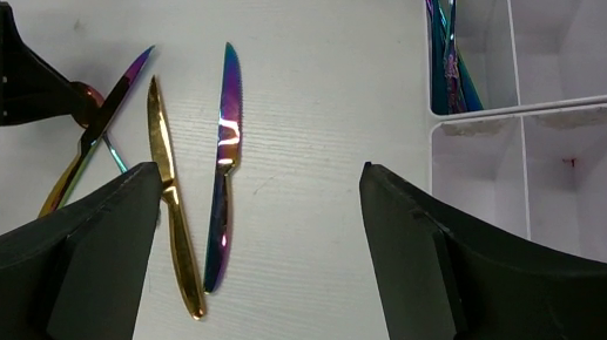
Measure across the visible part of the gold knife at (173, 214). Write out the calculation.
True size ~ 20.2 cm
Opposite edges: (148, 92), (196, 319)
Size in the image = sqrt((196 - 148)**2 + (319 - 92)**2) = 232 px
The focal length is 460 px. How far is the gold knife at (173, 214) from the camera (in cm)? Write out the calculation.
Depth = focal length * true size / size in the image = 460 * 20.2 / 232 = 40.1 cm
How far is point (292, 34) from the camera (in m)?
0.413
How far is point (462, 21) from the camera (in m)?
0.337
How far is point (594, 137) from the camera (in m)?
0.255
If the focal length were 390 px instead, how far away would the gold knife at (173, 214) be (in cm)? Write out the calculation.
Depth = focal length * true size / size in the image = 390 * 20.2 / 232 = 34.0 cm
